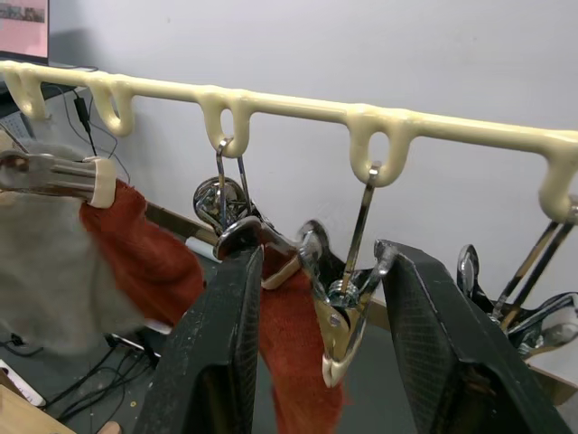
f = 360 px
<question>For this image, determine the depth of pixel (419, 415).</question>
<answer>7.4 cm</answer>
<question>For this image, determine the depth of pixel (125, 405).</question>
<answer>87.8 cm</answer>
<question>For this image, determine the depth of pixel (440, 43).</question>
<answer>62.6 cm</answer>
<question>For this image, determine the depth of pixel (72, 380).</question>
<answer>91.7 cm</answer>
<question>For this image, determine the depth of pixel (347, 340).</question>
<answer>11.4 cm</answer>
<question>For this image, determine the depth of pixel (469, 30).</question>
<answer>59.8 cm</answer>
